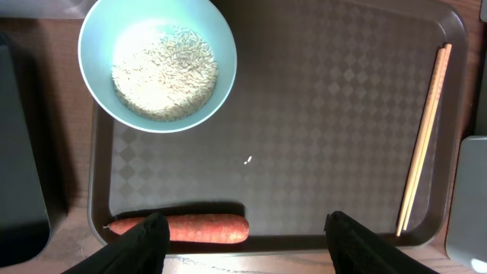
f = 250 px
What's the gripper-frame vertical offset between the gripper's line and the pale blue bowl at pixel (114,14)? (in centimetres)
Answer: Up by 7.4 cm
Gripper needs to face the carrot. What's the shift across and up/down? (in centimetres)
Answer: Left by 2.6 cm and down by 10.9 cm
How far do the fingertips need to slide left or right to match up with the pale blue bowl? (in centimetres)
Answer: Left by 10.5 cm
